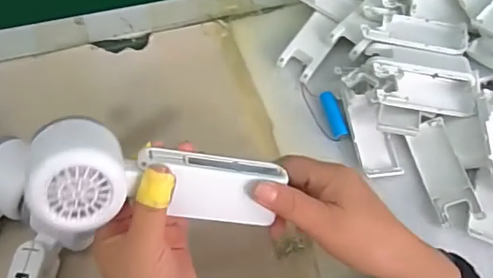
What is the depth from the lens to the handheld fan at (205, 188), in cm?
33.7
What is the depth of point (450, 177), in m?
0.480
